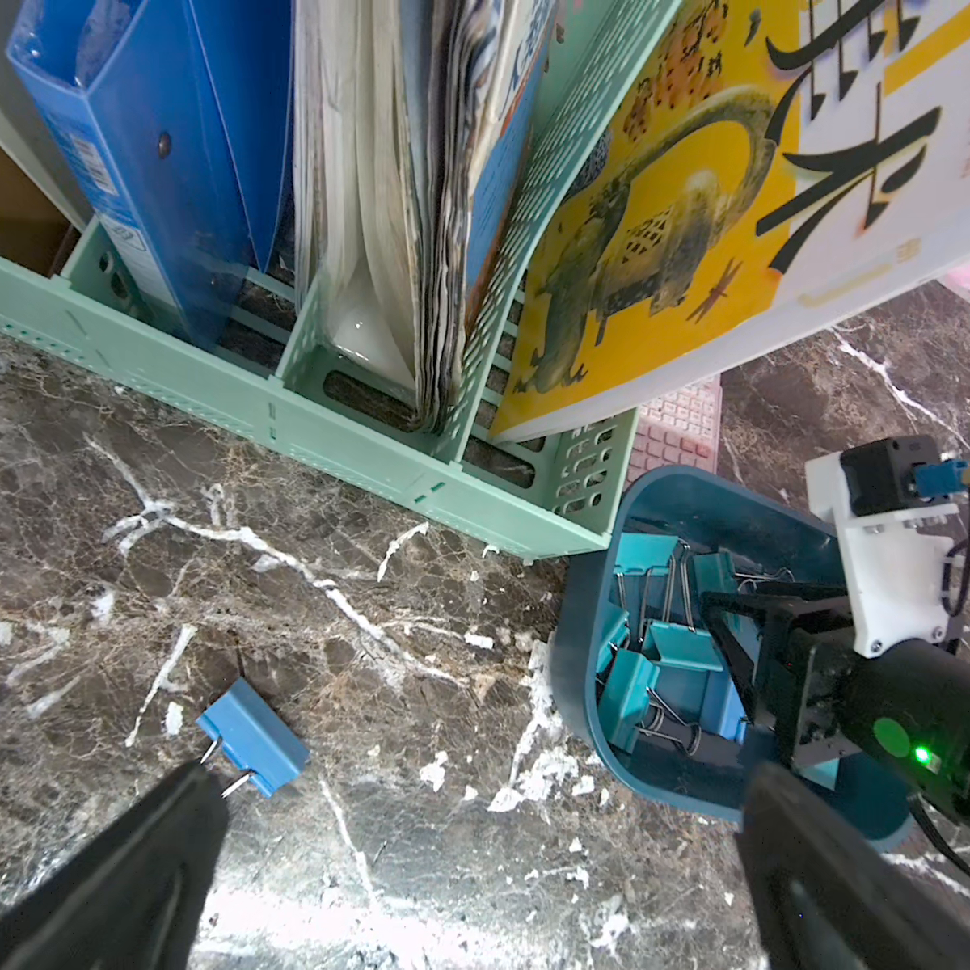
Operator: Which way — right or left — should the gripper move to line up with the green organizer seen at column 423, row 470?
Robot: left
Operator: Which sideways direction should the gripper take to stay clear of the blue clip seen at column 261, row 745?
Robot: right
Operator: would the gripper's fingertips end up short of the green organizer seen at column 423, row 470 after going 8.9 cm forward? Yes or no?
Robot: yes
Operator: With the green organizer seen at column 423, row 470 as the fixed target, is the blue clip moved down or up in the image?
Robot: up
